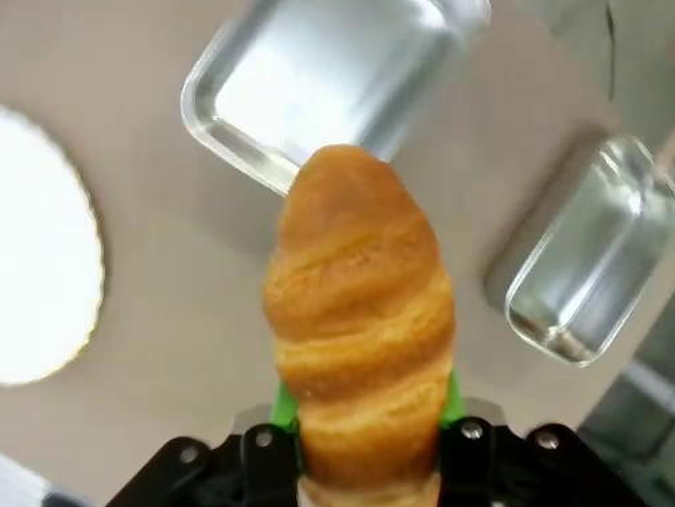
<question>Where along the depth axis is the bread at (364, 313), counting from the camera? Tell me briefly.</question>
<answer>About 10.5 centimetres from the camera.</answer>
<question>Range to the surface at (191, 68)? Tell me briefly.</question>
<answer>Its depth is about 31.2 centimetres.</answer>
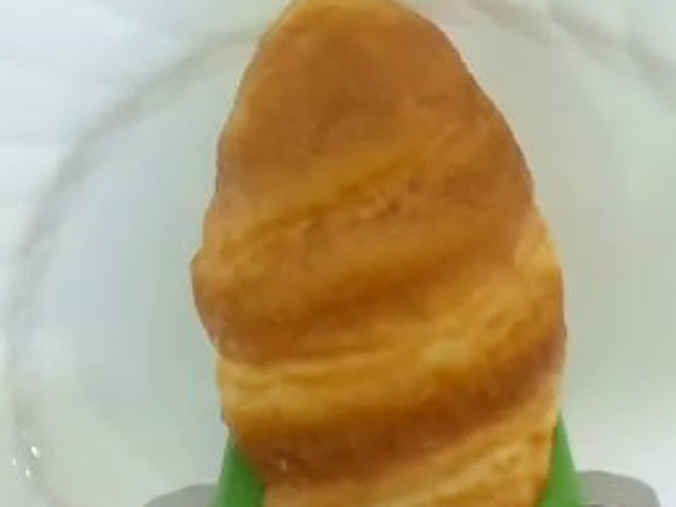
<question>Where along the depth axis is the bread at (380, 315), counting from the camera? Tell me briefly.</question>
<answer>About 11.4 centimetres from the camera.</answer>
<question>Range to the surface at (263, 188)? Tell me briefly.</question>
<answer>Its depth is about 11.7 centimetres.</answer>
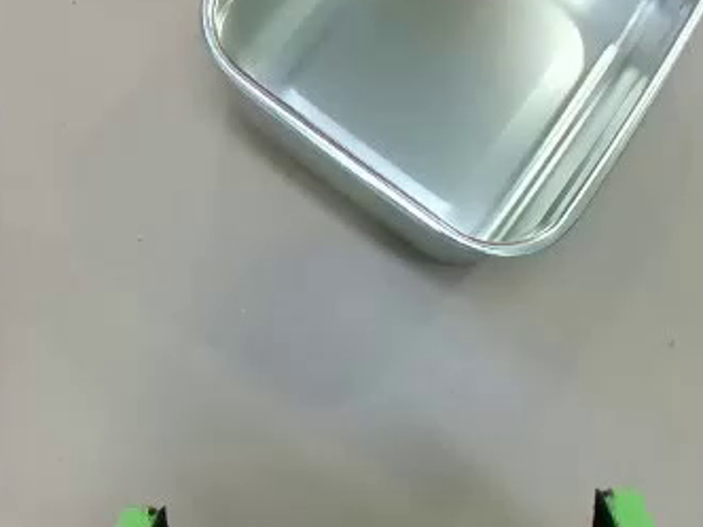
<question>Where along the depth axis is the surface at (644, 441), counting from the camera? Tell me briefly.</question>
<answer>About 26.3 centimetres from the camera.</answer>
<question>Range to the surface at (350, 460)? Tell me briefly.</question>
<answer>Its depth is about 24.7 centimetres.</answer>
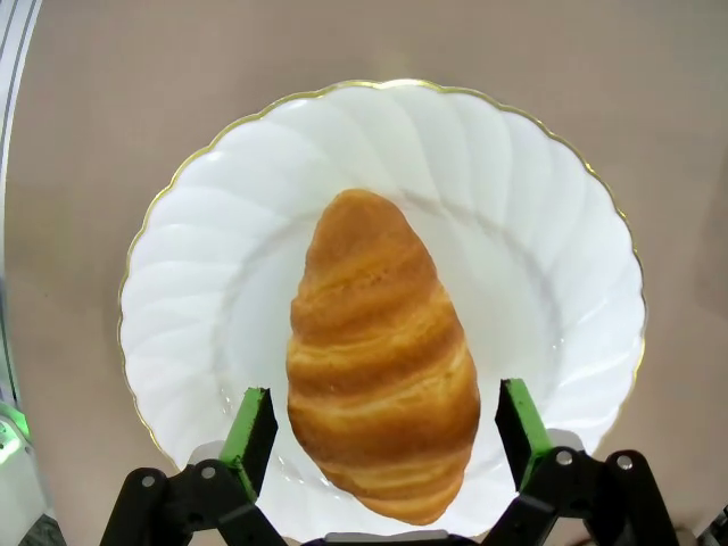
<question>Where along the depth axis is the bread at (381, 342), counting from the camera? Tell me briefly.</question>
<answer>About 11.9 centimetres from the camera.</answer>
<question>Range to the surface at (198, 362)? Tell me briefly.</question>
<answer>Its depth is about 15.8 centimetres.</answer>
